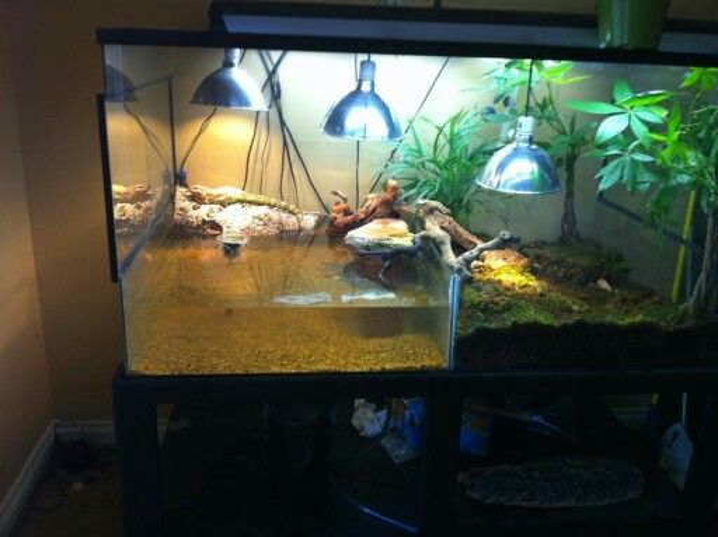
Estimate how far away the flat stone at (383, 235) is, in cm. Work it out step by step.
Endpoints: (344, 236), (413, 235)
True size ≈ 16.6 cm
Size in pixels = √((413 - 344)² + (236 - 235)²) = 69 px
Focal length ≈ 700 px
Depth = focal length × true size / size in pixels = 700 × 16.6 / 69 = 168.4 cm
